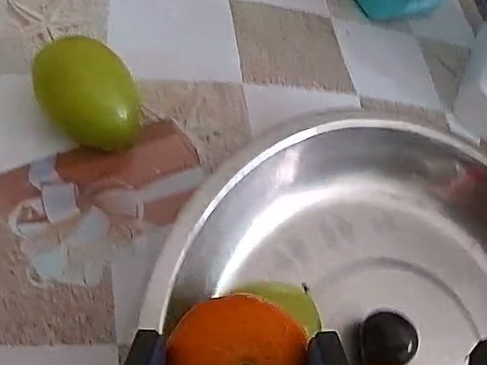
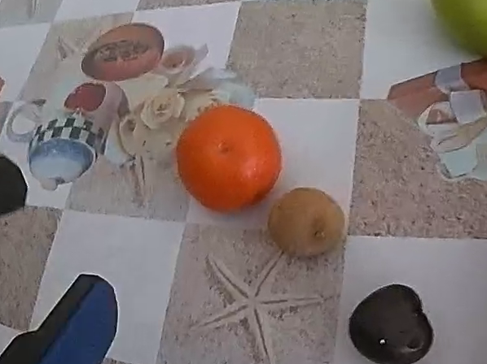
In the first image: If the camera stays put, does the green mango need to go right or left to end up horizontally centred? right
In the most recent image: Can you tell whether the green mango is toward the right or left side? right
